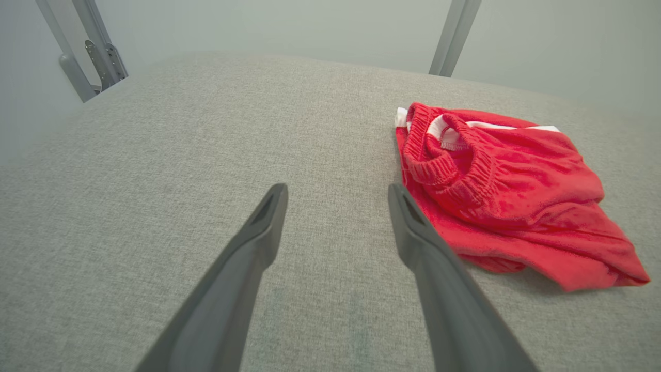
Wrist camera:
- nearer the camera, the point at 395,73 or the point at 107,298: the point at 107,298
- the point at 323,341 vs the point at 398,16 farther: the point at 398,16
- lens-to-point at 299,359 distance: 4.9 in
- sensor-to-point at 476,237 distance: 6.0 in
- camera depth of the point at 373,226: 6.9 in
